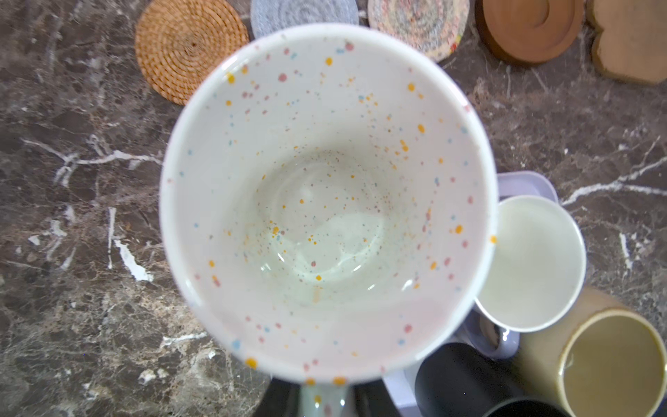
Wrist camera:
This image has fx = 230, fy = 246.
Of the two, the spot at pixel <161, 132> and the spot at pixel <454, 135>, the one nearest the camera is the spot at pixel <454, 135>.
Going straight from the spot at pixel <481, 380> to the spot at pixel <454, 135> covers 0.182 m.
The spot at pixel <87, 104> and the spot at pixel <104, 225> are 0.110 m apart.
